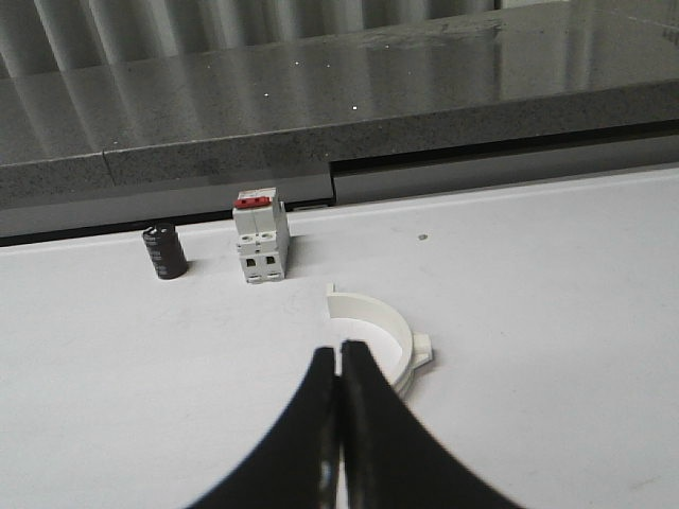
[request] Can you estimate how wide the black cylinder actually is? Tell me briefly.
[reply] The black cylinder: about 3.0 cm.
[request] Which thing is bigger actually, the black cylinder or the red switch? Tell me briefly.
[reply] It's the red switch.
